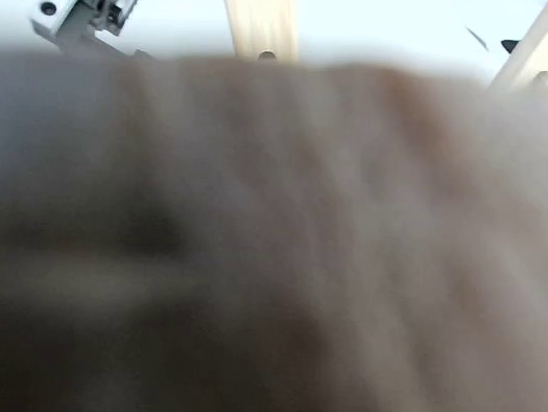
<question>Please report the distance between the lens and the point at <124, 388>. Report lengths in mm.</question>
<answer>about 54 millimetres</answer>
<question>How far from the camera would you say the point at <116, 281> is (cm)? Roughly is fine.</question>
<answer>about 7 centimetres</answer>
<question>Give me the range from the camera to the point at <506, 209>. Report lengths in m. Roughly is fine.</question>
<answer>about 0.09 metres</answer>
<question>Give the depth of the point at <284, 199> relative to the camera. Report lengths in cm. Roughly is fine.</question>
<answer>about 8 centimetres</answer>
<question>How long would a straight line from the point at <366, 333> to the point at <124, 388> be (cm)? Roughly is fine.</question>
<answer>about 5 centimetres</answer>
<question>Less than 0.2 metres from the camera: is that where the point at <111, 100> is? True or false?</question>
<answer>true</answer>
